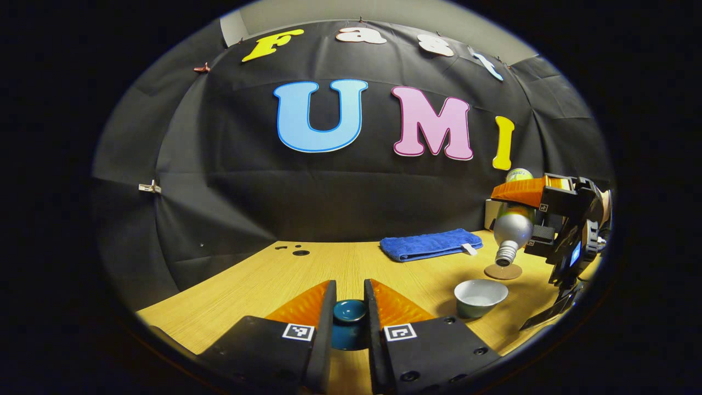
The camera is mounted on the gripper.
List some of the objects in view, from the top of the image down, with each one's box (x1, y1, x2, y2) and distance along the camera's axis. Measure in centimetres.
1. blue letter: [274, 80, 368, 153]; 52.0 cm
2. pink letter: [391, 86, 473, 160]; 53.9 cm
3. blue towel: [380, 229, 483, 262]; 47.3 cm

